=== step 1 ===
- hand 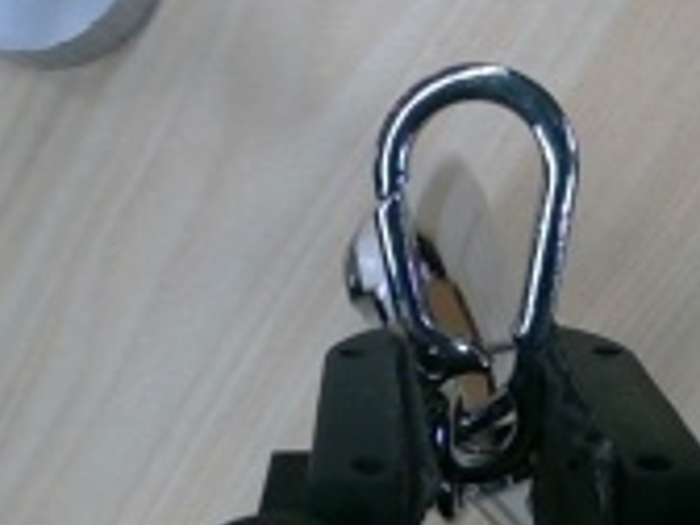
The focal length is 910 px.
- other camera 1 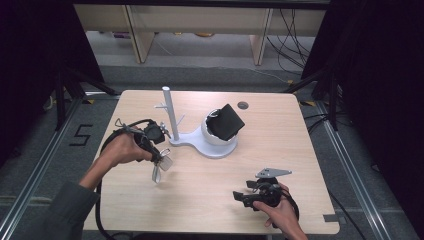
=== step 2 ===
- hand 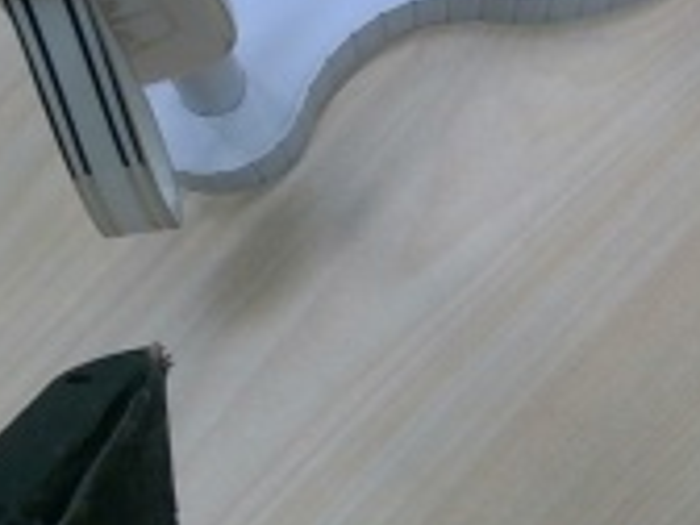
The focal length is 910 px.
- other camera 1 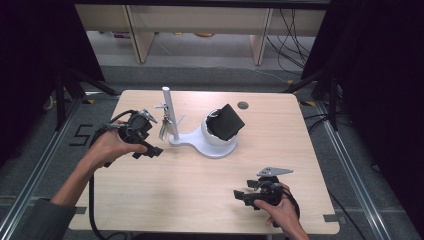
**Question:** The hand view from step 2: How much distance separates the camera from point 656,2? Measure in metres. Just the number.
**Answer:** 0.284

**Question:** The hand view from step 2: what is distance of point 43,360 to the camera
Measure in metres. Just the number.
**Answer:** 0.276

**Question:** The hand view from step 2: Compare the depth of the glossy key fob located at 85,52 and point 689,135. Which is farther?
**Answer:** point 689,135

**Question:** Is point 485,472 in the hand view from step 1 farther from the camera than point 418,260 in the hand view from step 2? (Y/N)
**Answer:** N.

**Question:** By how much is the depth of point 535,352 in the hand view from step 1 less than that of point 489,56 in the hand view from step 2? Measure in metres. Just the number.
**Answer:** 0.182

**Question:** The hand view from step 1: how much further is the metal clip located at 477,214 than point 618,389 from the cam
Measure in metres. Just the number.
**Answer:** 0.139

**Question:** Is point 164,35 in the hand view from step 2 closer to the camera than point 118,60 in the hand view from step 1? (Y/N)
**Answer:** Y.

